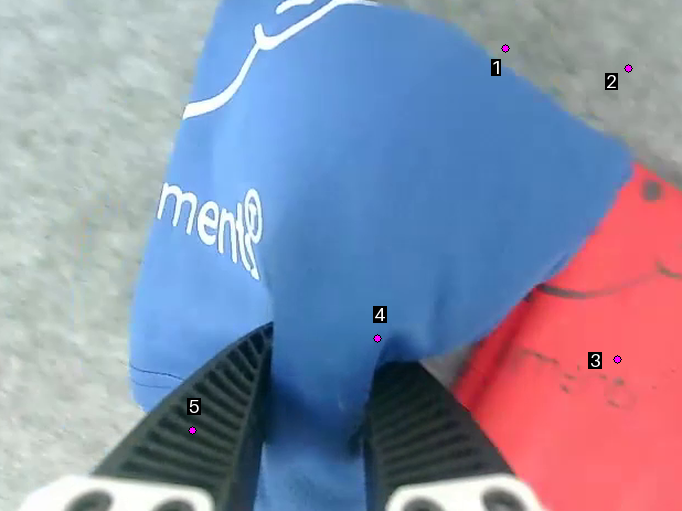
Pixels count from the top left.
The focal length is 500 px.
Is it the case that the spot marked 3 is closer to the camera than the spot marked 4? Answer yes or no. no
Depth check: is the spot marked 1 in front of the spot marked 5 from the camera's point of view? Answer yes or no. no
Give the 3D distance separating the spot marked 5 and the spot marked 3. Measured in 3D, the distance from the spot marked 5 to the spot marked 3 is 0.174 metres.
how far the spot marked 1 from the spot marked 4 From the spot marked 1 to the spot marked 4 it is 0.143 metres.
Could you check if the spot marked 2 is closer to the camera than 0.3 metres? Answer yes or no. yes
